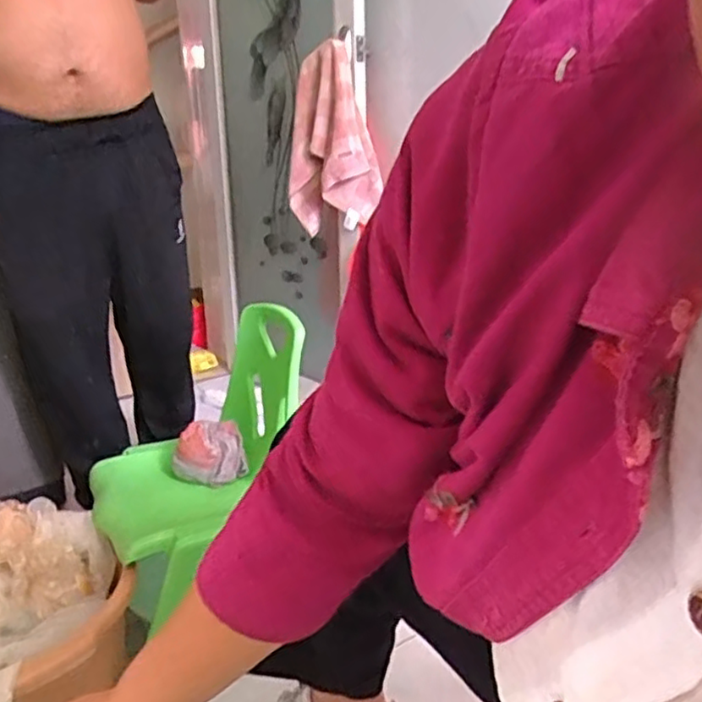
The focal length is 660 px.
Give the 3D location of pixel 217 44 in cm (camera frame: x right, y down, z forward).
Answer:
(-38.2, -87.9, 189.9)

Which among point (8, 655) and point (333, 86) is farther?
point (333, 86)

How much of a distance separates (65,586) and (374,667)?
1.380ft

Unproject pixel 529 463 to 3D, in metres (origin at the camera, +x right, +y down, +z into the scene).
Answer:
(0.067, 0.042, 0.248)

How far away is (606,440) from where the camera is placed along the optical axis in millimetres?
222

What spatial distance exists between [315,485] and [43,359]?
3.576ft

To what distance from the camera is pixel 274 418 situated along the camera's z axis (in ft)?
3.560

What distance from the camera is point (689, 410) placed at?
0.192 metres

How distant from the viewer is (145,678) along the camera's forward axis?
46.7 cm

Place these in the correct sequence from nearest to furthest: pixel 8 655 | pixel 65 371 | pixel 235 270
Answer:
pixel 8 655
pixel 65 371
pixel 235 270

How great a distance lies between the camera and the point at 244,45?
6.458 feet

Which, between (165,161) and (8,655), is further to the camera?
(165,161)

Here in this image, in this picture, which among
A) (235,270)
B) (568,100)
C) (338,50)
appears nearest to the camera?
(568,100)

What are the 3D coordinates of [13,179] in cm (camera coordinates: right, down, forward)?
(-54.3, -27.6, 106.7)

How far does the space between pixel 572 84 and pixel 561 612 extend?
0.191 metres

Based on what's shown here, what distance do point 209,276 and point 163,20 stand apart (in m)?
0.958

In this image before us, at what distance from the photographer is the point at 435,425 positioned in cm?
33.0

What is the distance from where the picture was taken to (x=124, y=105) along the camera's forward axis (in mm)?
1119

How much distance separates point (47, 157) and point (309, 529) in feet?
2.952

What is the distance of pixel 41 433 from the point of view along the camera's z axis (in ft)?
4.497

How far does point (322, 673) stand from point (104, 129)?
0.894 metres

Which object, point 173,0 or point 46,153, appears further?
point 173,0

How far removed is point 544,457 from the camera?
243 mm
